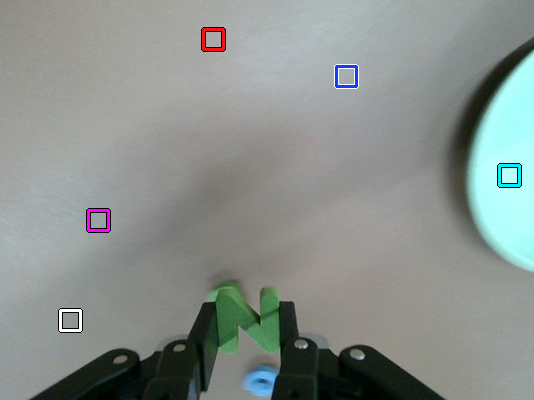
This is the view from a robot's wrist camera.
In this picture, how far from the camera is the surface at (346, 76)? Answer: About 23.4 centimeters.
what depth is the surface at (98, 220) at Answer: 26.1 centimeters, roughly.
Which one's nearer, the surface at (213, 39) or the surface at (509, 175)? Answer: Going with the surface at (213, 39).
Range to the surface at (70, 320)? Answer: About 28.9 centimeters.
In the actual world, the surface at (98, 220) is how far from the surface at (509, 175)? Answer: That's roughly 33.4 centimeters.
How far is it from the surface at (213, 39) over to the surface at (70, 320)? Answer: Looks like 27.0 centimeters.
